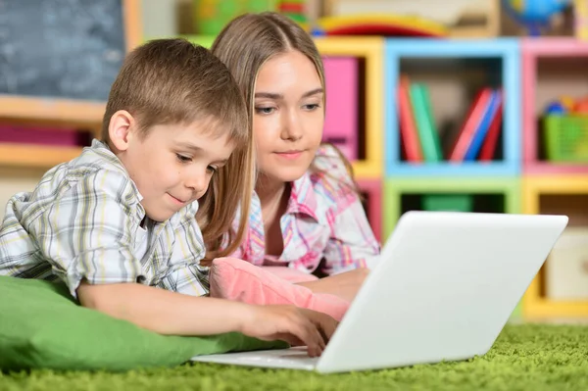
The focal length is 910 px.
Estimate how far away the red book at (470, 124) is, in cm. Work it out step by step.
Opposite edges: (489, 87), (453, 162)
Actual size ≈ 25.0 cm
Size in pixels = √((489 - 453)² + (162 - 87)²) = 83 px
Depth = focal length · actual size / size in pixels = 910 · 25.0 / 83 = 274.1 cm
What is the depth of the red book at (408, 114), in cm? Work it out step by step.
Opposite edges: (400, 76), (417, 163)
Actual size ≈ 26.9 cm
Size in pixels = √((417 - 400)² + (163 - 76)²) = 89 px
Depth = focal length · actual size / size in pixels = 910 · 26.9 / 89 = 275.0 cm
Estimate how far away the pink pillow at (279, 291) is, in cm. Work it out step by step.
Opposite edges: (209, 275), (349, 303)
Actual size ≈ 20.1 cm
Size in pixels = √((349 - 209)² + (303 - 275)²) = 143 px
Depth = focal length · actual size / size in pixels = 910 · 20.1 / 143 = 127.9 cm
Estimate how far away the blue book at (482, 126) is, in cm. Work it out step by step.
Opposite edges: (500, 90), (469, 161)
Actual size ≈ 23.2 cm
Size in pixels = √((500 - 469)² + (161 - 90)²) = 77 px
Depth = focal length · actual size / size in pixels = 910 · 23.2 / 77 = 274.2 cm
